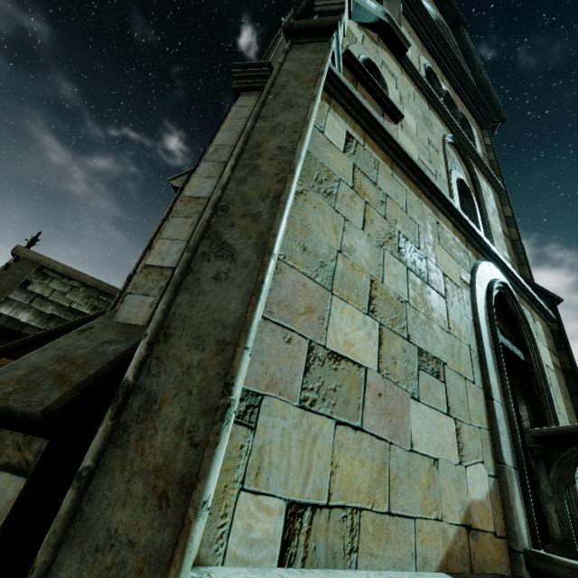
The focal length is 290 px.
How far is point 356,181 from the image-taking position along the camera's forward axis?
3.19 metres

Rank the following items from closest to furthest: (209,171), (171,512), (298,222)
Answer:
(171,512), (298,222), (209,171)

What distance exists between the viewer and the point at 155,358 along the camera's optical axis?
4.91ft

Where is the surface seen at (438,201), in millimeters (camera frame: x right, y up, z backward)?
(2341, 1365, -4527)

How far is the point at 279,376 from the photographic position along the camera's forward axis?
1789 mm

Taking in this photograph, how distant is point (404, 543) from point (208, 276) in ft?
7.31

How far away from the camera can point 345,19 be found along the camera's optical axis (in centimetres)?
489

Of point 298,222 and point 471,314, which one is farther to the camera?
point 471,314

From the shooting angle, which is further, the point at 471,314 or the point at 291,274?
the point at 471,314

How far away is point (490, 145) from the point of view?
1033 centimetres

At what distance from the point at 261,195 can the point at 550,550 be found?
4.22 meters

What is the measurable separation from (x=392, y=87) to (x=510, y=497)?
6.85 meters

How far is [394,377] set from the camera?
8.18 ft

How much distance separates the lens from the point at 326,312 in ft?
7.31

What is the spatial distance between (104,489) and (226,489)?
524 mm

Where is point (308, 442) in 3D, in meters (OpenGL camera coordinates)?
(0.12, -0.94, -1.77)

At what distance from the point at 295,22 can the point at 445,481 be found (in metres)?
5.17

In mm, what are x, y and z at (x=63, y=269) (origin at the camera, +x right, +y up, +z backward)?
(-8972, 773, -11508)

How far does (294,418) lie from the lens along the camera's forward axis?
1.76 meters

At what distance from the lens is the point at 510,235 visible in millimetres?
8125

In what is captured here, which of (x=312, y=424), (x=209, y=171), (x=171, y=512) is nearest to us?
(x=171, y=512)

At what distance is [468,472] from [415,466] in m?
0.86

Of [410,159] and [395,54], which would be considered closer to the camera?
[410,159]
